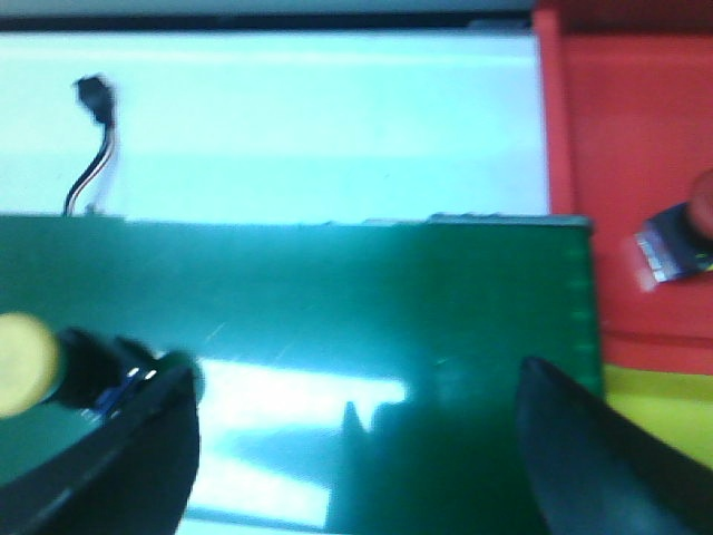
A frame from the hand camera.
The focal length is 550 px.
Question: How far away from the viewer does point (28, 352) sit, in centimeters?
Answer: 19.5 centimeters.

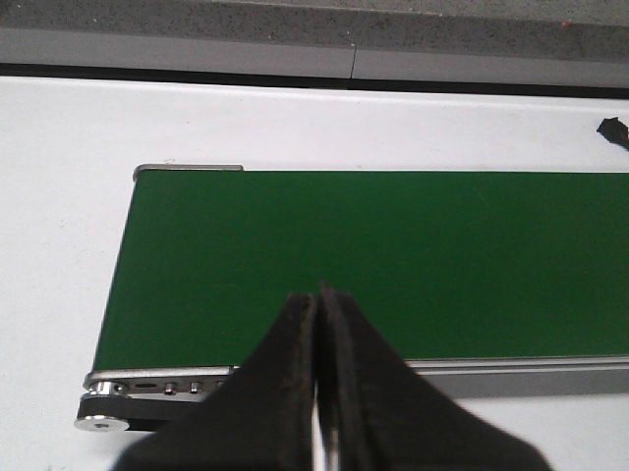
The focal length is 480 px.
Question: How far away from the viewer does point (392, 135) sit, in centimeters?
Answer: 49.7 centimeters.

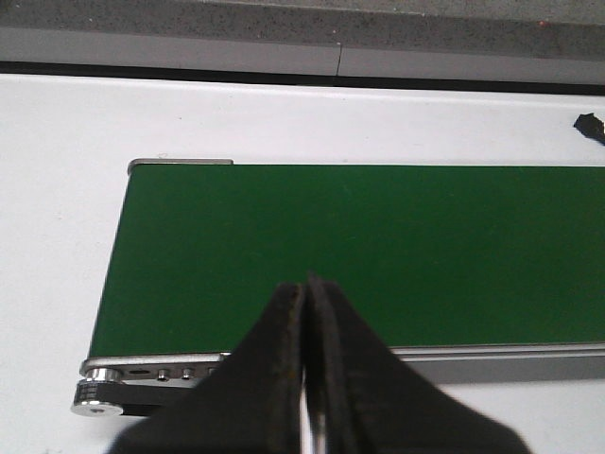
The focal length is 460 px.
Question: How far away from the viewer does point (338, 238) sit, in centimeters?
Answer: 32.6 centimeters.

